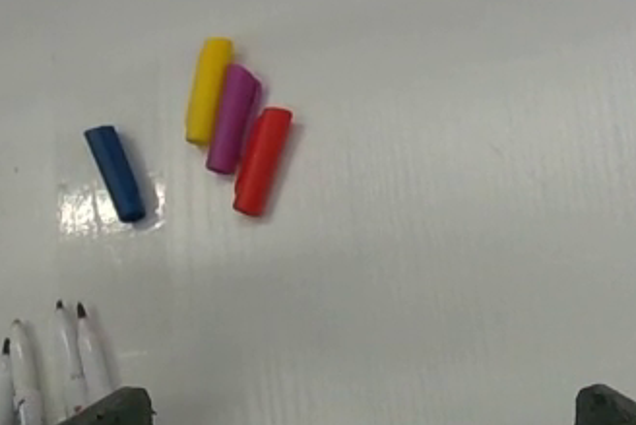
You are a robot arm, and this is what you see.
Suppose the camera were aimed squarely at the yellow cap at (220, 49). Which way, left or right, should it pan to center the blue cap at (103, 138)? left
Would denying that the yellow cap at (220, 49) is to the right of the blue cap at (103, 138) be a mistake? yes
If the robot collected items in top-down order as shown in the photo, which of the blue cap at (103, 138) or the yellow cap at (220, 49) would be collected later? the blue cap
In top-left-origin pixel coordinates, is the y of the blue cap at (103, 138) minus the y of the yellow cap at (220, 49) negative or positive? positive
